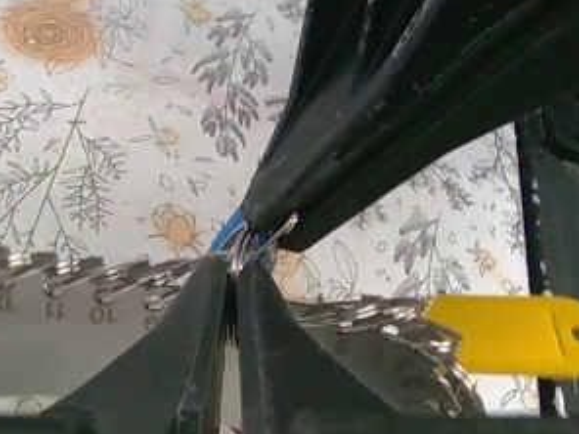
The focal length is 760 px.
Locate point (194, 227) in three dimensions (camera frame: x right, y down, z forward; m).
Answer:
(-0.037, 0.004, 0.295)

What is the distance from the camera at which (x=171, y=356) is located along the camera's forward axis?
95 millimetres

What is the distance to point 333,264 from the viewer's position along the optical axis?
0.307 meters

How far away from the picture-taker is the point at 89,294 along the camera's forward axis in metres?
0.155

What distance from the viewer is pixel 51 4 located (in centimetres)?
34.6

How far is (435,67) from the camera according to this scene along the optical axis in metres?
0.132

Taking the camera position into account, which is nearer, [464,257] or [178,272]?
[178,272]

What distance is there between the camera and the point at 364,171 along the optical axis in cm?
14.7

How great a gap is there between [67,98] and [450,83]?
8.61 inches

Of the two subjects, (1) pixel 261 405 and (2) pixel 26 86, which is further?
(2) pixel 26 86

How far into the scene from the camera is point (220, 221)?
0.300 meters

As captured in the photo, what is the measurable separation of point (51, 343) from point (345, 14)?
0.096m

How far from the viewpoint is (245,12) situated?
1.282 feet

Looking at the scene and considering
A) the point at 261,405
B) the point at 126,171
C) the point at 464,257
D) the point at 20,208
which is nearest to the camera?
the point at 261,405

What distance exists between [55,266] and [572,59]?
0.107m

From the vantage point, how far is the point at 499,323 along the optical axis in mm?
176

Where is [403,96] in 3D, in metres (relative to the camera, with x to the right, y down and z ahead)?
(0.020, -0.021, 0.136)

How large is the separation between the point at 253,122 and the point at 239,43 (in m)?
0.053

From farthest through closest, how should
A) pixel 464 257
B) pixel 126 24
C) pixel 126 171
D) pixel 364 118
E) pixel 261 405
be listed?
pixel 126 24 → pixel 464 257 → pixel 126 171 → pixel 364 118 → pixel 261 405

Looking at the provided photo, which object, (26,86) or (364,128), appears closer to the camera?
(364,128)

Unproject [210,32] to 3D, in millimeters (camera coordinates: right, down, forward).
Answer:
(-39, -92, 371)

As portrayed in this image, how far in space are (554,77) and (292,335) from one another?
0.065 m

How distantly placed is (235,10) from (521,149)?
0.163m
